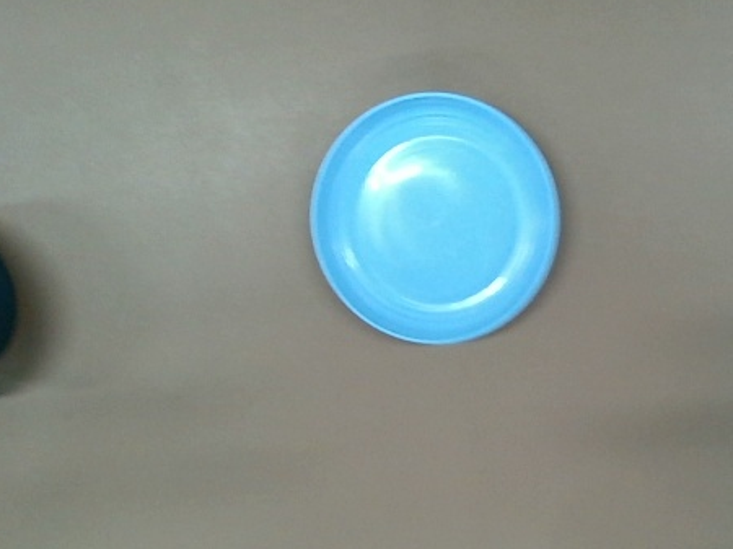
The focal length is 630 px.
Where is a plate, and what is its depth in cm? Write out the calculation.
Position in the image: (434, 193)
Opposite edges: (435, 93), (435, 342)
Size in pixels = 342 - 93 = 249 px
True size ≈ 20.2 cm
Distance from the camera = focal length * true size / size in pixels = 630 * 20.2 / 249 = 51.1 cm
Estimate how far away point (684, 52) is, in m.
0.489
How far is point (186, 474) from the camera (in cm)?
61.9
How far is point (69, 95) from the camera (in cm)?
54.1
